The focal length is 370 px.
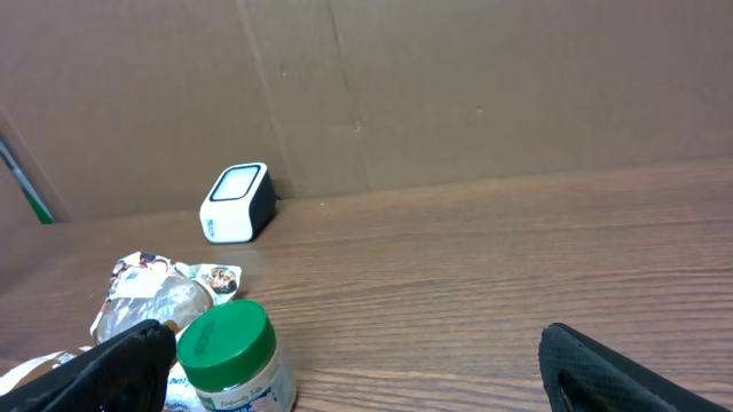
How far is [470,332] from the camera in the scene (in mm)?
330

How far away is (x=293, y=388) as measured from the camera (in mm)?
298

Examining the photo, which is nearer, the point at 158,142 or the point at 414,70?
the point at 414,70

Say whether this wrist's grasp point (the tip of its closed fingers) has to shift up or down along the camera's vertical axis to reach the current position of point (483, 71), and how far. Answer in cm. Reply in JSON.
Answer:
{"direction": "up", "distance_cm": 22.7}

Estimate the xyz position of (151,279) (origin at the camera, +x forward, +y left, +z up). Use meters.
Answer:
(0.411, 0.235, -0.084)

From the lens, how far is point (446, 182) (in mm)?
623

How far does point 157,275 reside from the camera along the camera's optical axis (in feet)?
1.361

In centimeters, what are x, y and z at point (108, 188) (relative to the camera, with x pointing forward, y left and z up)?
(81.5, 56.4, 3.5)

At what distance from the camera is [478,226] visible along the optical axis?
48.4 cm

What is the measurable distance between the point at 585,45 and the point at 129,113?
78.1 cm

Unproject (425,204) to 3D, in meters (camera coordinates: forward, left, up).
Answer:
(0.570, -0.095, 0.000)

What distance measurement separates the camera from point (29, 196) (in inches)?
34.89

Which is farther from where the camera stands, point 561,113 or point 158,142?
point 158,142

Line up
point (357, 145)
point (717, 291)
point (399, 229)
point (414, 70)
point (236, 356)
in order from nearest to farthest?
point (236, 356) < point (717, 291) < point (399, 229) < point (414, 70) < point (357, 145)

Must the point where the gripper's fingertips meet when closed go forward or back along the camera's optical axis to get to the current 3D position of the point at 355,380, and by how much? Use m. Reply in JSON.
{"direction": "forward", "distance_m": 0.214}

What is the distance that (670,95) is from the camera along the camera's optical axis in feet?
1.629

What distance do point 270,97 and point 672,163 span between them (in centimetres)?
62.0

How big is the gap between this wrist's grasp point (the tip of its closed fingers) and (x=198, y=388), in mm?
213

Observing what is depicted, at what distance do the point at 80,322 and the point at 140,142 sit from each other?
0.392 metres

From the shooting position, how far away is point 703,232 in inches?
15.08

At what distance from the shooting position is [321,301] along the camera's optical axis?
411 mm

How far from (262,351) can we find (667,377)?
284 mm

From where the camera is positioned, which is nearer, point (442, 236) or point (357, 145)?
point (442, 236)

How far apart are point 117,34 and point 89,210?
17.04 inches

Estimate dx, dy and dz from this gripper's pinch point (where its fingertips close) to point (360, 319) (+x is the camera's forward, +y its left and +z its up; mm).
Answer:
(277, 3, -81)

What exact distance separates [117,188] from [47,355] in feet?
1.550

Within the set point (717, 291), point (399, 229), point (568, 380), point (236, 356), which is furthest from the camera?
point (399, 229)
